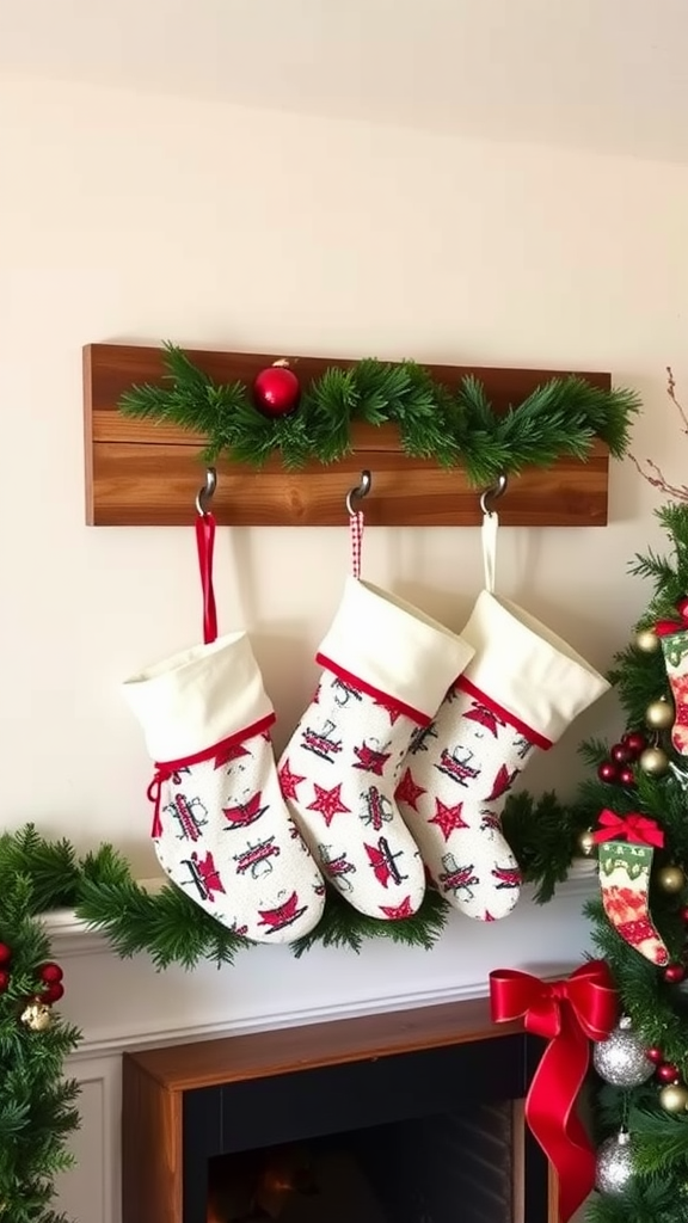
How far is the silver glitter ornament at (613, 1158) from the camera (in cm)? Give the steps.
Edges: (621, 1129), (621, 1193)
Actual span ≈ 7.7 cm
Apparent span = 1193 - 1129 = 64 px
Focal length ≈ 1310 px
Depth = focal length · actual span / apparent span = 1310 · 7.7 / 64 = 157.6 cm
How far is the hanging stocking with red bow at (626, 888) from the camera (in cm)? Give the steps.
Edges: (641, 815), (650, 962)
Actual span ≈ 17.0 cm
Apparent span = √((650 - 641)² + (962 - 815)²) = 147 px
Depth = focal length · actual span / apparent span = 1310 · 17.0 / 147 = 151.5 cm
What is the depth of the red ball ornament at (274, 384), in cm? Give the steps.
Edges: (276, 360), (276, 417)
Actual span ≈ 6.2 cm
Apparent span = 417 - 360 = 57 px
Depth = focal length · actual span / apparent span = 1310 · 6.2 / 57 = 142.5 cm
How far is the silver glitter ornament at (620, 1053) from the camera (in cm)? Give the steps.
Edges: (619, 1019), (651, 1077)
Actual span ≈ 7.8 cm
Apparent span = √((651 - 619)² + (1077 - 1019)²) = 66 px
Depth = focal length · actual span / apparent span = 1310 · 7.8 / 66 = 154.8 cm
